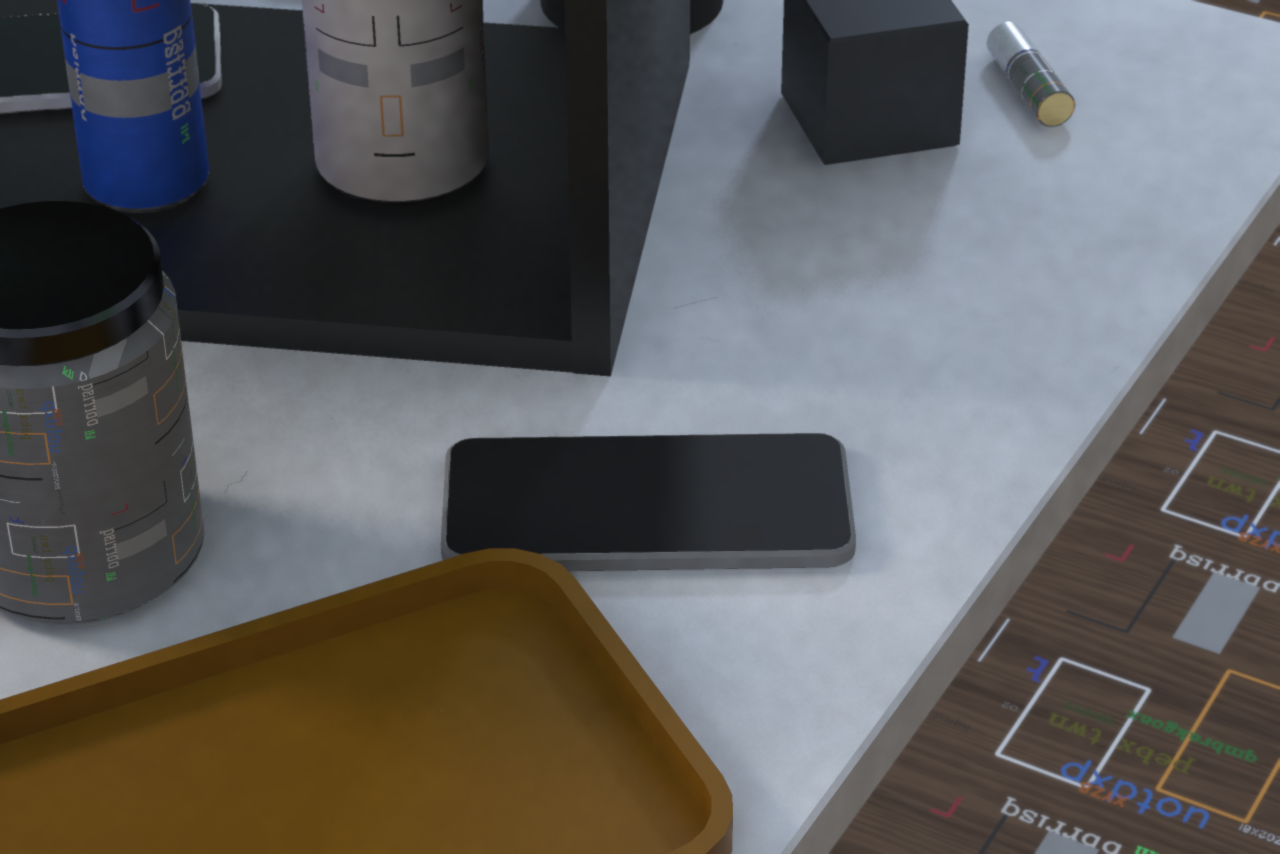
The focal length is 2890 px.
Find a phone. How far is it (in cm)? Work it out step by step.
Location: (653, 500)
Edge pixels: (443, 505), (850, 499)
Apparent size = √((850 − 443)² + (505 − 499)²) = 407 px
Physical size ≈ 15.0 cm
Distance = focal length × physical size ÷ apparent size = 2890 × 15.0 ÷ 407 = 106.5 cm
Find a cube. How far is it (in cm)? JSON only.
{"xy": [874, 75], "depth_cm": 124.3}
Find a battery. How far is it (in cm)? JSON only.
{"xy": [1030, 74], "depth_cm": 129.5}
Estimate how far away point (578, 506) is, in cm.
106.4
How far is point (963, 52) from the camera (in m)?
1.25
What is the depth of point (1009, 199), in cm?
124.4
